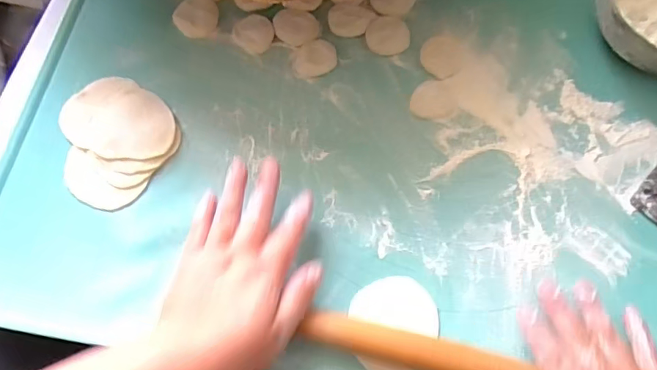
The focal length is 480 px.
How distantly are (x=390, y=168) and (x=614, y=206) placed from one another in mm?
182

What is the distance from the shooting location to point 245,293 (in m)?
0.301

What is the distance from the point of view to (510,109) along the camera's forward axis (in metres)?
0.413

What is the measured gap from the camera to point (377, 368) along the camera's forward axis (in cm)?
33.9

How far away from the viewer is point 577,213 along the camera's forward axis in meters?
0.386

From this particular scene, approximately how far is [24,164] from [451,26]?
1.263 ft

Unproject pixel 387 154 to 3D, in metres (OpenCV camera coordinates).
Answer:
(0.049, -0.025, 0.401)

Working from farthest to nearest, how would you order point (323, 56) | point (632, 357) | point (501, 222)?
point (323, 56) > point (501, 222) > point (632, 357)

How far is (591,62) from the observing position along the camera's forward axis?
43.3cm

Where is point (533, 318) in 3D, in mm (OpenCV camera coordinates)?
(142, 93, 336)

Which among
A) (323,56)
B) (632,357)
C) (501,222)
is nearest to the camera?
(632,357)

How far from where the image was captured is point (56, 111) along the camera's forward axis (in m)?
0.407

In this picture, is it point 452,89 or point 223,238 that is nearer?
point 223,238

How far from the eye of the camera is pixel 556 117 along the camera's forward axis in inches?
16.31

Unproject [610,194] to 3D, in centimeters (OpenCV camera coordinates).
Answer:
(22.9, 0.7, 39.3)

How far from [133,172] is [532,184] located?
321 mm

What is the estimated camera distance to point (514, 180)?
0.394 m

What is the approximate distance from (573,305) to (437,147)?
154 millimetres

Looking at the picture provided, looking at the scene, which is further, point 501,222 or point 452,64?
point 452,64

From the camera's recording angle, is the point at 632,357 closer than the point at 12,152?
Yes

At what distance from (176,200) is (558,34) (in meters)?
0.370

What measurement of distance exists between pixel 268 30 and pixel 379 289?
245mm

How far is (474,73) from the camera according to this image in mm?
424
